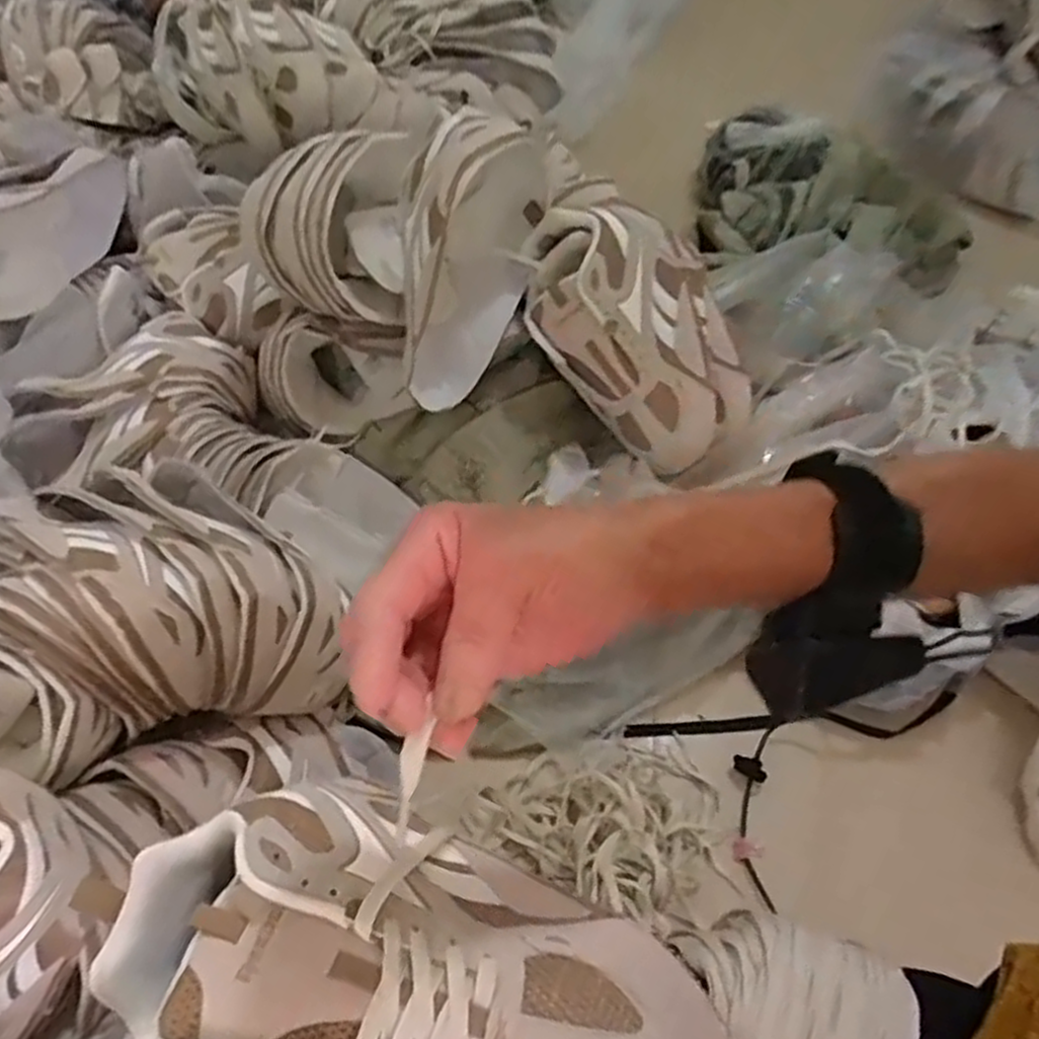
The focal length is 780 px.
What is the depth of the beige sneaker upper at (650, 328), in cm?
80.0
